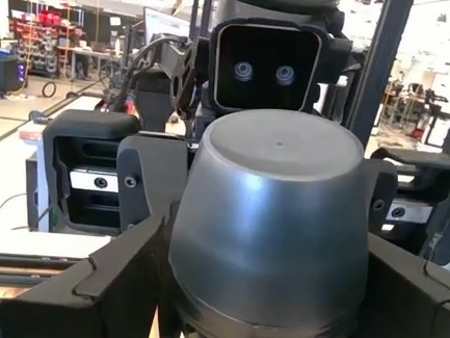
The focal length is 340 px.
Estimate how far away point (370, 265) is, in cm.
7.7
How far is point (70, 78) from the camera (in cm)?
489.0
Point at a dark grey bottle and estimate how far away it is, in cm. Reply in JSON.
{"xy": [269, 250], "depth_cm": 6.4}
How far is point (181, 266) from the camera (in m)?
0.08
